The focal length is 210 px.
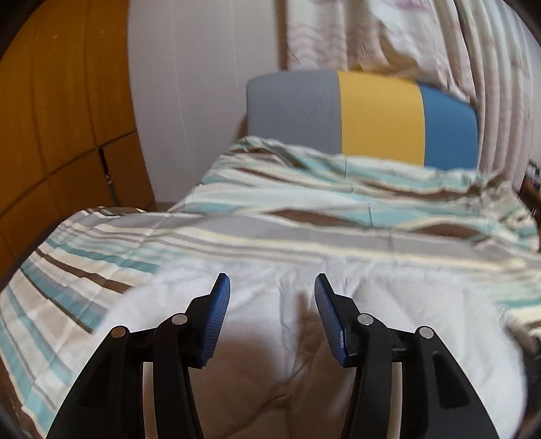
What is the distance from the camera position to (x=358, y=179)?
0.698m

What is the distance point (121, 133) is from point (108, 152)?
6.68 inches

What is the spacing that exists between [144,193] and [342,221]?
1.514 metres

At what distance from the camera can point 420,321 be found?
16.3 cm

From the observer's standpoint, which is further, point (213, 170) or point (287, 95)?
point (287, 95)

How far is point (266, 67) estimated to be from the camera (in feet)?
3.015

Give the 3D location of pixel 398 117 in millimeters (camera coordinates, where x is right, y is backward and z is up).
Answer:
(504, -679, 411)

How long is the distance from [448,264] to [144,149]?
173.0 centimetres

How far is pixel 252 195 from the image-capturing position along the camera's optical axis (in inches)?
18.59

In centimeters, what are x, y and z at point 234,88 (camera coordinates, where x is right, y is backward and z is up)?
(-19.9, -101.4, 72.2)

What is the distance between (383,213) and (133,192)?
4.952ft

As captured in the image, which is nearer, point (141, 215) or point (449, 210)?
point (141, 215)

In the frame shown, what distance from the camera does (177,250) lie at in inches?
12.32

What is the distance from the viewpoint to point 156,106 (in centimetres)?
113.7

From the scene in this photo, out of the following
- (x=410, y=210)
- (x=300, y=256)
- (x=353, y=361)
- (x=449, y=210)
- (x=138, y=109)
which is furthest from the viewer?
(x=138, y=109)

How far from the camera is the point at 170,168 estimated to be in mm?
1389

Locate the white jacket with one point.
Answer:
(394, 307)

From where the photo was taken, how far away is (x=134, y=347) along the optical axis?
59 millimetres
